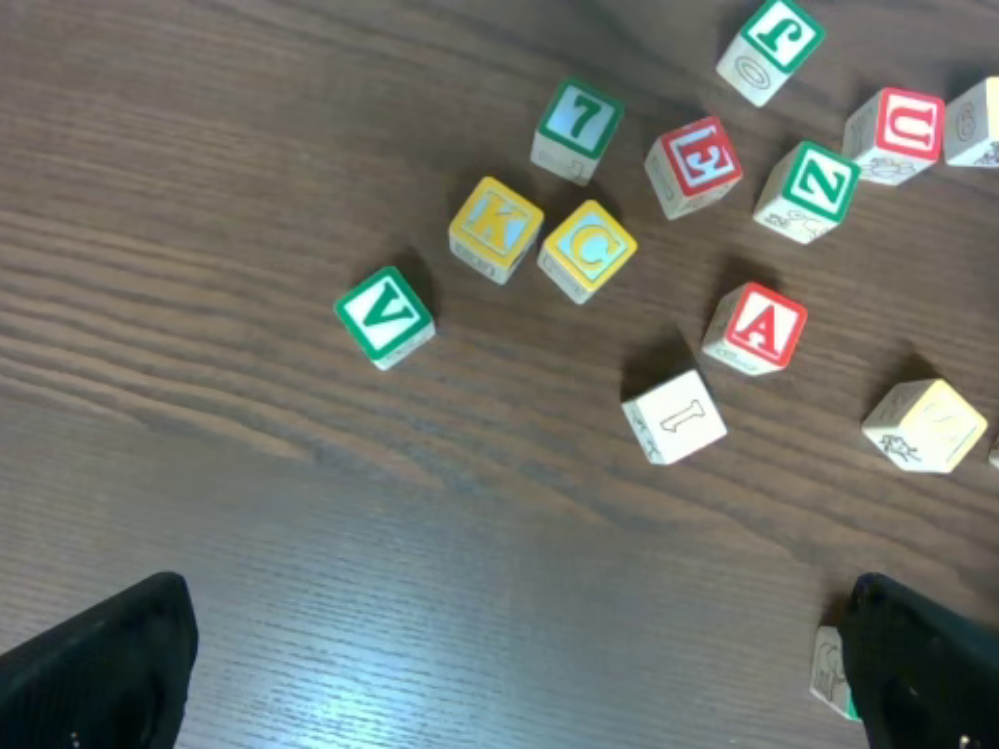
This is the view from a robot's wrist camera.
Operator: Which side border of the image, right or left, has more space between it and the wooden cube at pixel x=927, y=427?
a: right b: left
Robot: b
Operator: If the yellow cube at pixel x=496, y=225 got shoved toward the wooden cube at pixel x=927, y=427, would it move to the right from the camera's view?
a: yes b: no
Robot: a
